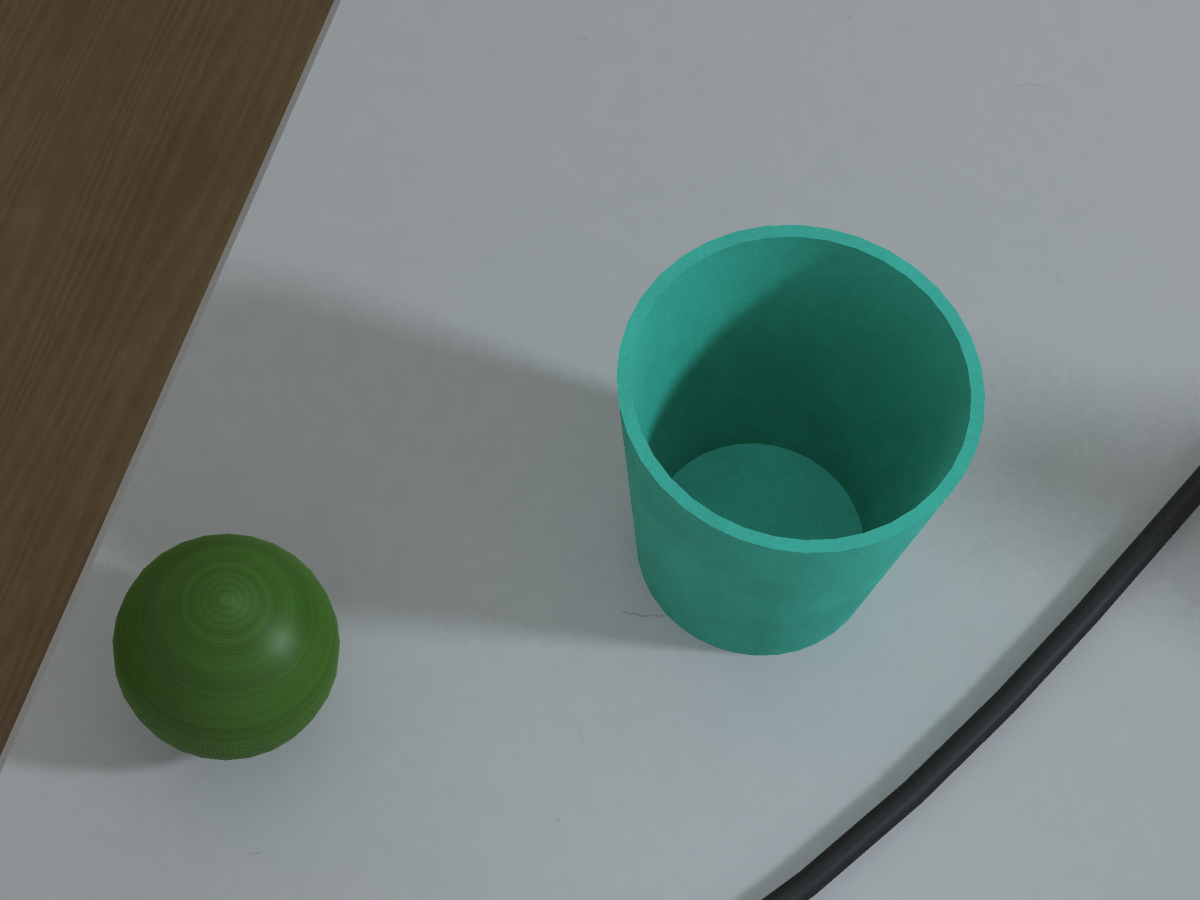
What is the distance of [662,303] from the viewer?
82.6cm

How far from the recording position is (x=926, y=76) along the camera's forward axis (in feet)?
3.114

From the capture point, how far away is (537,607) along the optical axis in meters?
0.874

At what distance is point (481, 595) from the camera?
874 millimetres

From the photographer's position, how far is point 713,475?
0.889m

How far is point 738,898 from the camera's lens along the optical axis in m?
0.846

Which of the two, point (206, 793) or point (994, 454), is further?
point (994, 454)

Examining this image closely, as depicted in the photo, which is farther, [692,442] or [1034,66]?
[1034,66]

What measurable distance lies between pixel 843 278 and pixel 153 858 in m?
0.198

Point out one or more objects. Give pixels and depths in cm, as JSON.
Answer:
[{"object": "ball", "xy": [226, 646], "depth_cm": 81.1}]

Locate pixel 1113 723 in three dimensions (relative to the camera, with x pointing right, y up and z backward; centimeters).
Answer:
(11.7, -6.2, -87.4)

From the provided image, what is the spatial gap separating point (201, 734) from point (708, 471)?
14.2 centimetres

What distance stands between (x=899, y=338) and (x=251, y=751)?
0.168 m

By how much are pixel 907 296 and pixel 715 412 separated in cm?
6.6

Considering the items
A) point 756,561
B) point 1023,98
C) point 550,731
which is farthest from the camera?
point 1023,98

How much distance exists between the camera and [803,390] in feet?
2.871

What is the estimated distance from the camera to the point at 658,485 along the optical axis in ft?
2.633

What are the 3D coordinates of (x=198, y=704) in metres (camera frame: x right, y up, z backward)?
(-0.086, -0.054, -0.814)
